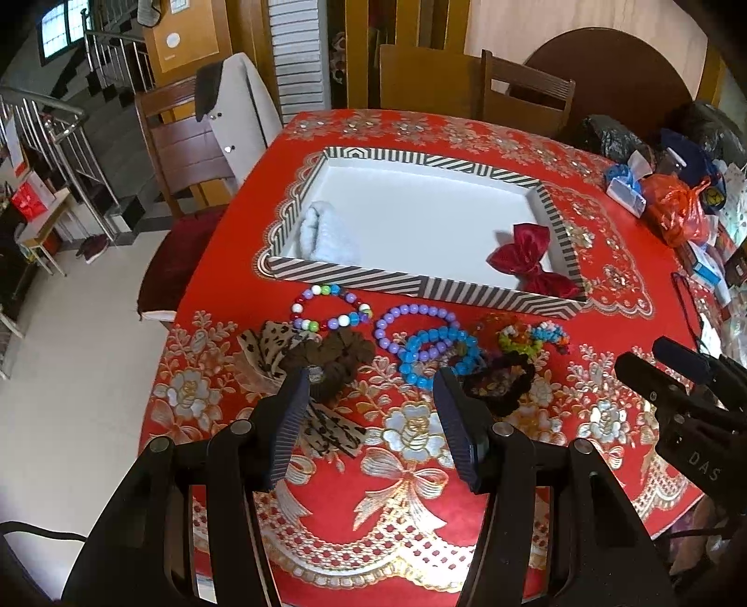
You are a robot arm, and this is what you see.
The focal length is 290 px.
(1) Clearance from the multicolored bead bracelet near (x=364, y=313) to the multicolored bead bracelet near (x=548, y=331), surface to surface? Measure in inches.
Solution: 6.0 inches
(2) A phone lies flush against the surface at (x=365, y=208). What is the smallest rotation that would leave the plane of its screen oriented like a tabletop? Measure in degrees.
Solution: 0 degrees
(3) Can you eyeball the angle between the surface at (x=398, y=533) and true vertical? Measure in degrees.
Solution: 90 degrees
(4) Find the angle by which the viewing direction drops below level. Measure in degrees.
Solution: 57 degrees
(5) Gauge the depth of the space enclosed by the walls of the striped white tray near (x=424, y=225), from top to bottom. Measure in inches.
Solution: 1.3 inches
